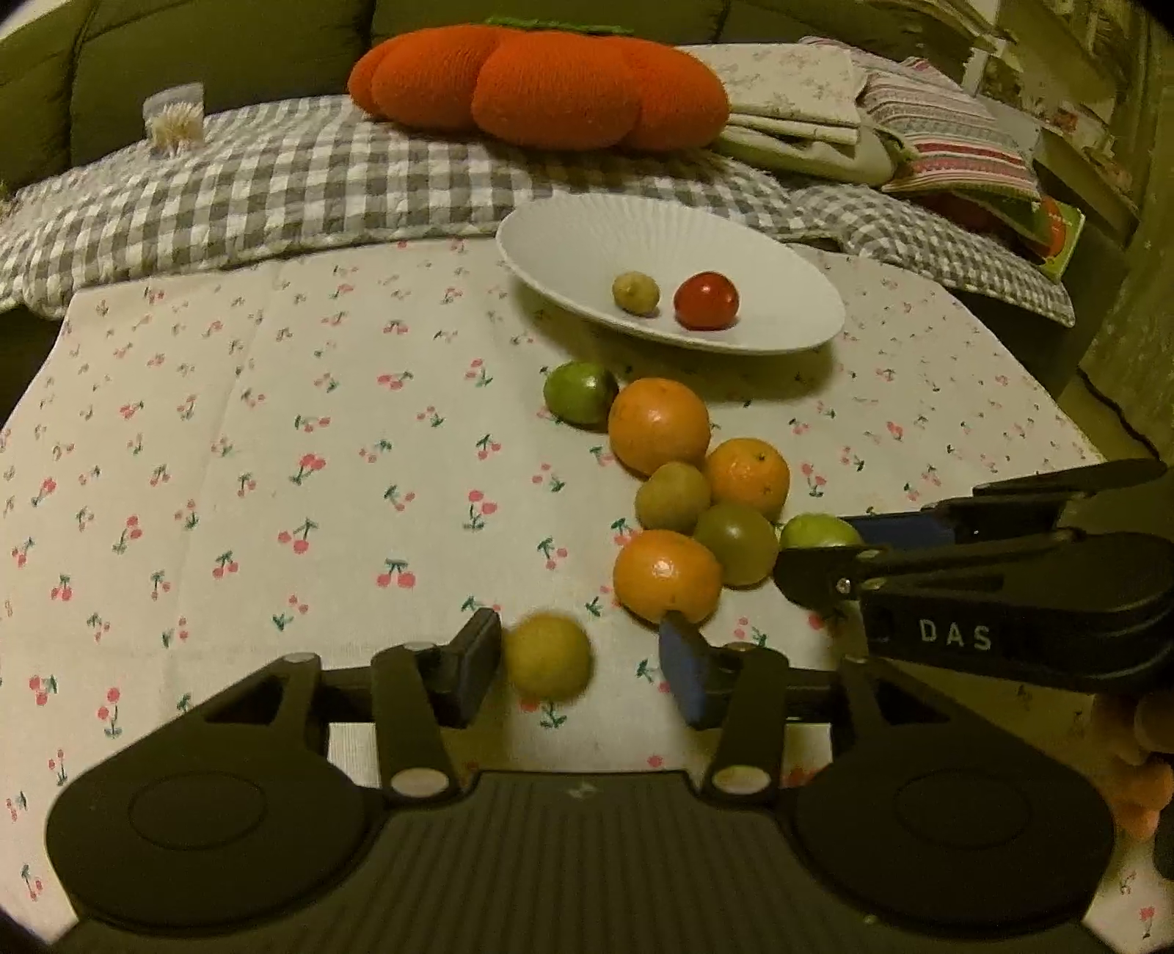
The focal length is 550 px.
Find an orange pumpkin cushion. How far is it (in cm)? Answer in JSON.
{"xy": [544, 87], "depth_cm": 31.0}
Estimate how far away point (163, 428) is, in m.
0.21
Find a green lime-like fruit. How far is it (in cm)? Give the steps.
Location: (580, 392)
Endpoints: (567, 421), (591, 362)
Apparent span = √((591 − 567)² + (421 − 362)²) = 64 px
Actual span ≈ 2.7 cm
Distance = focal length × actual span ÷ apparent span = 550 × 2.7 ÷ 64 = 23.2 cm
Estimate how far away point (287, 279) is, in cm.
30.6
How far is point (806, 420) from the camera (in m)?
0.26
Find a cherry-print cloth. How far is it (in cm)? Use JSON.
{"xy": [323, 455], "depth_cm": 21.1}
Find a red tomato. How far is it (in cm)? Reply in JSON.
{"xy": [706, 299], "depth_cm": 28.7}
